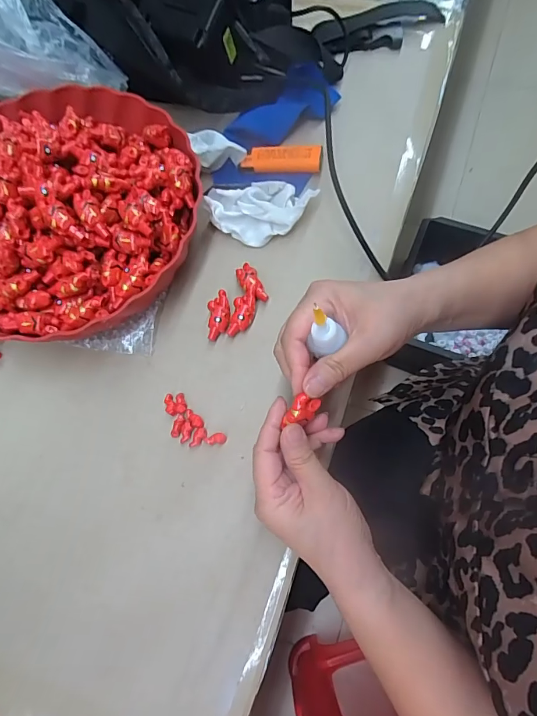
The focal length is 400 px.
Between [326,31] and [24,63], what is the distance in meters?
0.289

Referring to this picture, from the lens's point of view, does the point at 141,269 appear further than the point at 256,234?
No

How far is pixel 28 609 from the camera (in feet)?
0.911

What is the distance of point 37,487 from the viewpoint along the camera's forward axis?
0.321 meters

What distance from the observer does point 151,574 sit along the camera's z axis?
0.285 metres

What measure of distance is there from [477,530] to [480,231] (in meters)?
1.011

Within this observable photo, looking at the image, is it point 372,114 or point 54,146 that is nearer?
point 54,146

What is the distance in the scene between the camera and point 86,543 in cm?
29.7

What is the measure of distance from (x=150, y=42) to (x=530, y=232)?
1.187ft

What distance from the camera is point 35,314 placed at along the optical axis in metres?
0.325

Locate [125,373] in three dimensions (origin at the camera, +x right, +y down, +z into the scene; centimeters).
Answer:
(-12.5, 1.8, 35.4)

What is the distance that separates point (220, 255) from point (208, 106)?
0.477 ft

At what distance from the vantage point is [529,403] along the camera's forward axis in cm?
21.9

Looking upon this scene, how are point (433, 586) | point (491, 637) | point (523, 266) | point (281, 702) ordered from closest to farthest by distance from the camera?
point (491, 637) < point (523, 266) < point (433, 586) < point (281, 702)

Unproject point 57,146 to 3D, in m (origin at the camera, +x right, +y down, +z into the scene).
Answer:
(-0.166, -0.161, 0.348)

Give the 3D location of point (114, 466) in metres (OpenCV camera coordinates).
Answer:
(-0.125, 0.092, 0.319)

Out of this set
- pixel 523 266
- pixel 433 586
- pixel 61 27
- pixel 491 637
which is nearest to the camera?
pixel 491 637

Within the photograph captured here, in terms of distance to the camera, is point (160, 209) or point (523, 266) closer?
point (523, 266)

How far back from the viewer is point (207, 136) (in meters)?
0.421

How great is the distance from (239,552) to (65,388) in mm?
209

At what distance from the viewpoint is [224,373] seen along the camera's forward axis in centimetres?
34.1

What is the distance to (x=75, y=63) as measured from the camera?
16.82 inches

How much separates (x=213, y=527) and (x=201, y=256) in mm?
247
